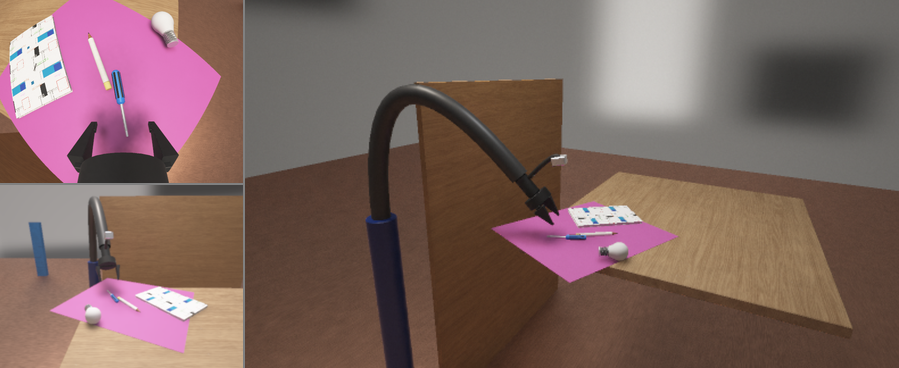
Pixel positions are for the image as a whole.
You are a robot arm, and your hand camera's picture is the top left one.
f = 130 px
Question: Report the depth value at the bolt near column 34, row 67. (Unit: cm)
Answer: About 23.2 cm.

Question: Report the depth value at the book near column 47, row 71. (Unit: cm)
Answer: About 23.3 cm.

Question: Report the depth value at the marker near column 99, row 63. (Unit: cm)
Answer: About 23.0 cm.

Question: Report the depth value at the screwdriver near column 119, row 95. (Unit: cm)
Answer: About 21.5 cm.

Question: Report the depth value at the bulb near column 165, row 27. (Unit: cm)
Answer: About 21.6 cm.

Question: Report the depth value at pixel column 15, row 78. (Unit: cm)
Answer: About 23.2 cm.

